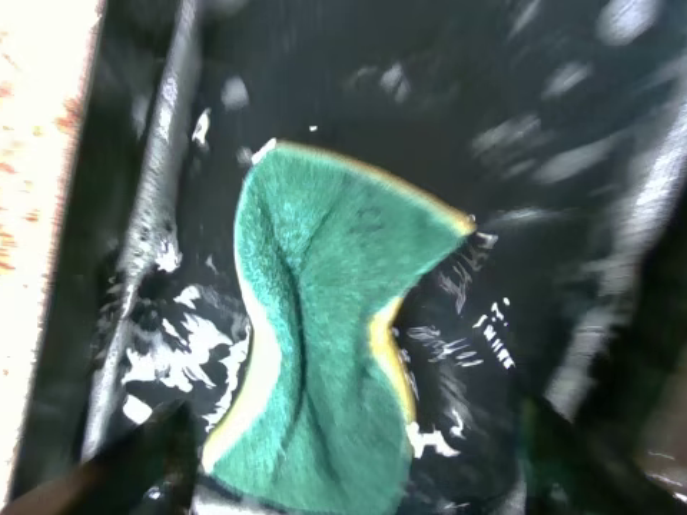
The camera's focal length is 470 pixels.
Out of the green sponge near <329, 336> and the spot at <212, 299>, closest to the camera is the green sponge near <329, 336>.
Out of the spot at <90, 212> and the spot at <527, 162>, closest to the camera is the spot at <90, 212>.
Out of the spot at <578, 251> and the spot at <89, 253>, closest to the camera is the spot at <89, 253>.
The depth at the spot at <302, 365> is 15 centimetres.
